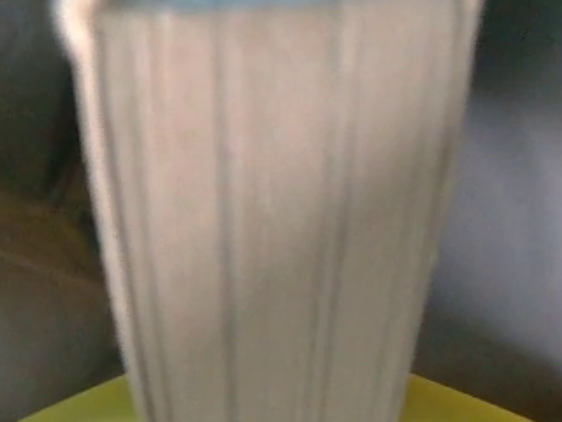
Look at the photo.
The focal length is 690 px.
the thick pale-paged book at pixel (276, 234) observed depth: 0.043 metres
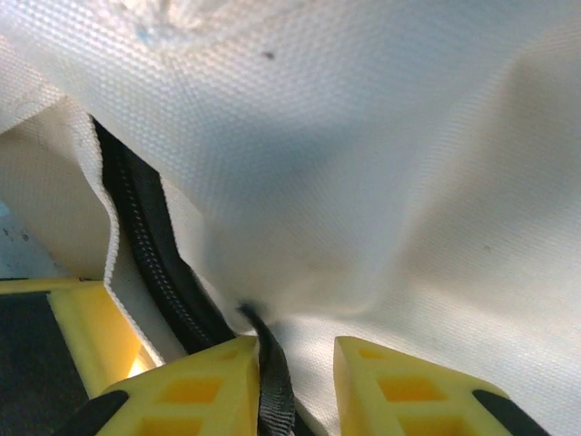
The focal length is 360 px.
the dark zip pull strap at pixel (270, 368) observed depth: 0.089 metres
